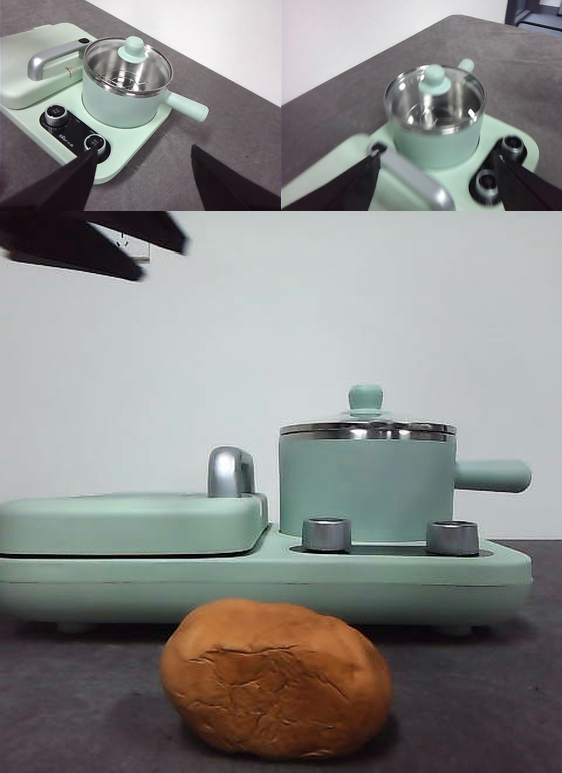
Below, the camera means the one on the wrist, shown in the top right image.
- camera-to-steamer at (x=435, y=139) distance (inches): 11
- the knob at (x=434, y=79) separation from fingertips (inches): 8
